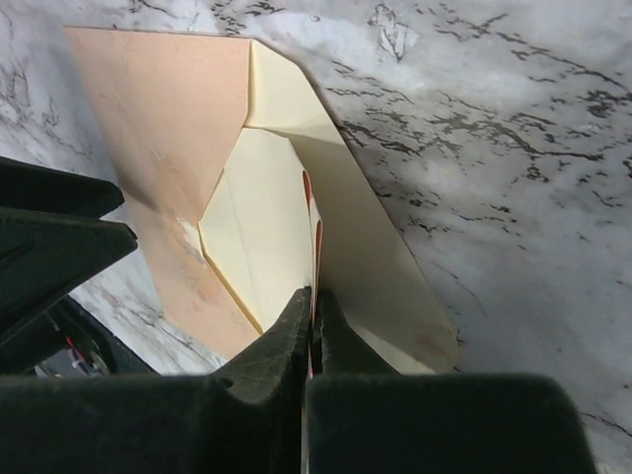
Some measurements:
**Question:** Need to know if the spot at pixel (110,249) is further from the camera than the spot at pixel (366,124). Return a boolean.
**Answer:** True

**Question:** Distance, the spot at pixel (366,124) to the spot at pixel (110,249) in cm? Round it.
**Answer:** 12cm.

**Question:** What's the camera depth reading for the spot at pixel (411,361) in cm? Round it.
**Answer:** 14cm.

**Question:** In this image, which is closer: the spot at pixel (363,9) or the spot at pixel (273,80)?
**Answer:** The spot at pixel (363,9).

**Question:** What's the camera depth reading for the spot at pixel (619,286) in cm? Round it.
**Answer:** 9cm.

**Question:** Tell me how far into the scene the spot at pixel (629,342) sits, measured from the camera. Use cm. Round it.
**Answer:** 9cm.

**Question:** Based on this photo, what's the distance between the spot at pixel (363,9) and the spot at pixel (619,286) in cm? Round it.
**Answer:** 8cm.

**Question:** Compute the norm of the vector from the spot at pixel (411,361) to the spot at pixel (629,342). Use cm. Round it.
**Answer:** 6cm.

